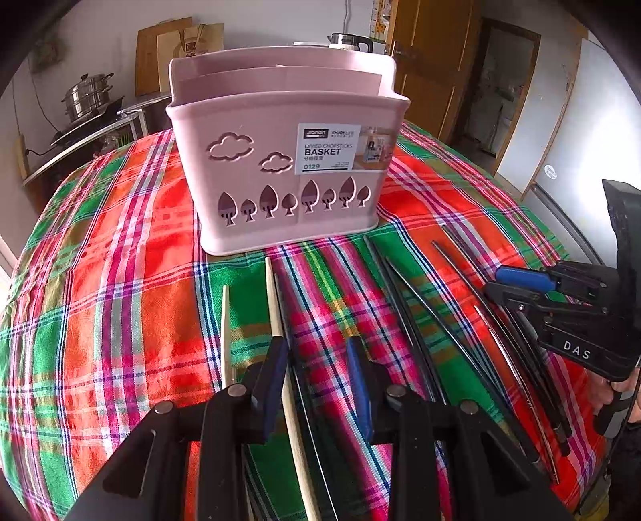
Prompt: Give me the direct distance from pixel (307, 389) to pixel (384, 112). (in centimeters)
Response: 16.5cm

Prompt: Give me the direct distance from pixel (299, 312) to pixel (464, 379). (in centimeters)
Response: 11.5cm

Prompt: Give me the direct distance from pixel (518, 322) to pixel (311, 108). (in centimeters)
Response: 21.7cm

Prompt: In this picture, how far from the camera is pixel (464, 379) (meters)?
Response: 0.127m

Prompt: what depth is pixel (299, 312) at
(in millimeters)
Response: 148mm

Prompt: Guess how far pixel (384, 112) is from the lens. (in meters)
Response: 0.119m

